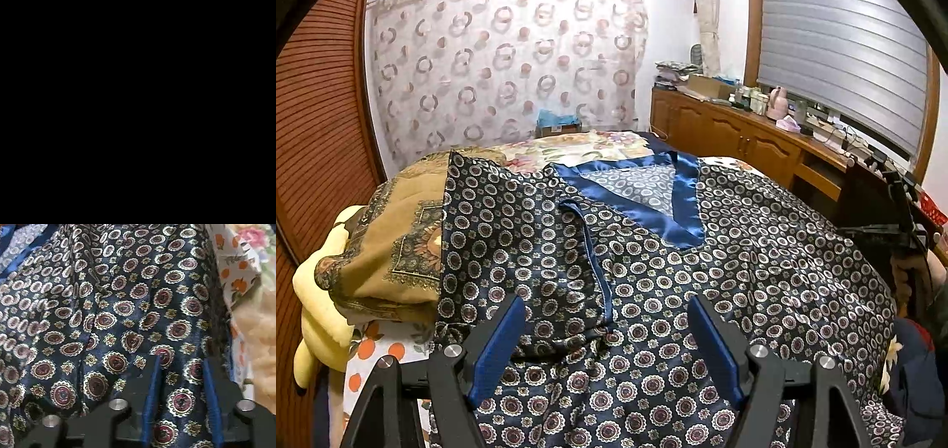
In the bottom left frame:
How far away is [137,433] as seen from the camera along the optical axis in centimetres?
7.2

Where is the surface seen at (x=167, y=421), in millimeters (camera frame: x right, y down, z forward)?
(13, 42, 105)

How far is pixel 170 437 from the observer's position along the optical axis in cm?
10.2

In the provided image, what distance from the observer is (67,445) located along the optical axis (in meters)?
0.074

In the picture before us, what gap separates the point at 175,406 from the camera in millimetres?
107

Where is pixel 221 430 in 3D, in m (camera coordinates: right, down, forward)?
(0.028, 0.034, 0.071)

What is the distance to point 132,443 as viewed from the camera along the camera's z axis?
7.1 centimetres

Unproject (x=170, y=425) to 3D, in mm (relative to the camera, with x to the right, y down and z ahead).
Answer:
(14, 44, 104)

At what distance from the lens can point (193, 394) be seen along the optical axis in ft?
0.354

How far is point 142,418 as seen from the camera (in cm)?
7.7

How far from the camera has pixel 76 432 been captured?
7.5 centimetres

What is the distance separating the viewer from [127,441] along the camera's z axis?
7.0cm
